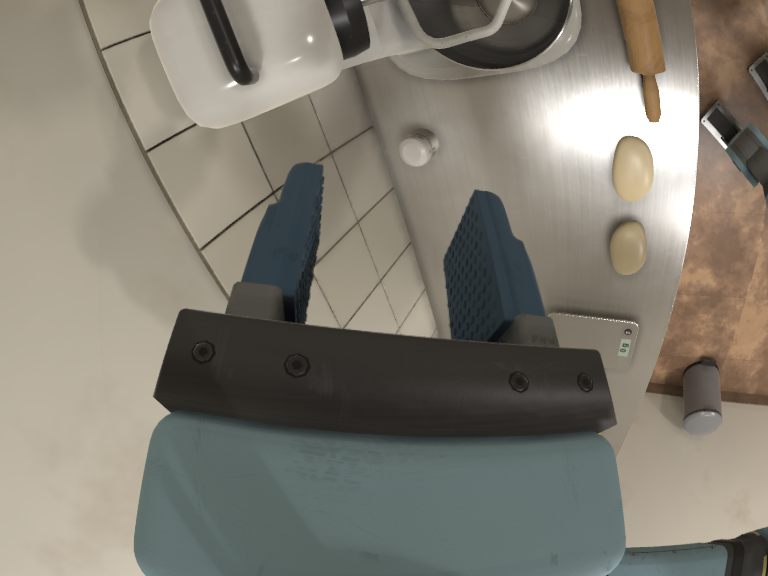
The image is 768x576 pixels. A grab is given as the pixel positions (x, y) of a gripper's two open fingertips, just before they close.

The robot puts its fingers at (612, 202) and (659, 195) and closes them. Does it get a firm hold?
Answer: No

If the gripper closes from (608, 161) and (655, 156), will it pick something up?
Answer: Yes

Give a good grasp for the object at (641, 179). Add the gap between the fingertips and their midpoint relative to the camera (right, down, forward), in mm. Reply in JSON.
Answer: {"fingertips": [[607, 166], [657, 169]], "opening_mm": 90, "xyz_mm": [416, -201, 488]}

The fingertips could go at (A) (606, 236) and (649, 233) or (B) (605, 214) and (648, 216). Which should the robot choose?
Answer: A

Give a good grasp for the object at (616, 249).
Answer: [[606, 246], [650, 244]]

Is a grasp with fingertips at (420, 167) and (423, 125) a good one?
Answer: Yes

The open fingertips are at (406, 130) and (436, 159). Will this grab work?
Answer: Yes

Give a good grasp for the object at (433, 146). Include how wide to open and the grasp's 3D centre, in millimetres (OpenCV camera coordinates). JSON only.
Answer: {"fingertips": [[405, 130], [433, 162]], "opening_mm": 82, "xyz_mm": [68, -268, 654]}

